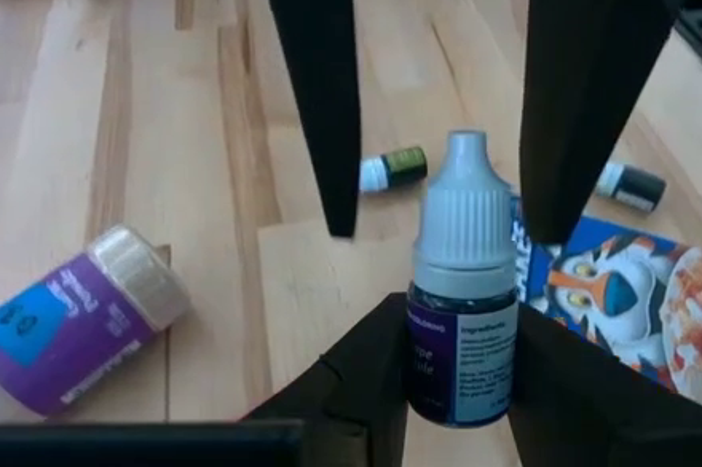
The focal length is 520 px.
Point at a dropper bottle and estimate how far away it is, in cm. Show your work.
Pixel: (463, 308)
Opposite edges: (458, 426), (468, 131)
Size in pixels = √((468 − 458)² + (426 − 131)²) = 295 px
Physical size ≈ 4.8 cm
Distance from the camera = focal length × physical size ÷ size in pixels = 520 × 4.8 ÷ 295 = 8.5 cm
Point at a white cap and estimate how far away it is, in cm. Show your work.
Pixel: (463, 252)
Opposite edges: (464, 131), (464, 298)
Size in pixels = 298 − 131 = 167 px
Physical size ≈ 2.6 cm
Distance from the camera = focal length × physical size ÷ size in pixels = 520 × 2.6 ÷ 167 = 8.1 cm
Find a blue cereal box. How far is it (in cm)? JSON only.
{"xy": [631, 286], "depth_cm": 21.2}
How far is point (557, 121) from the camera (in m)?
0.082
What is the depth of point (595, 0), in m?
0.075
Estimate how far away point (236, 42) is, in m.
0.359
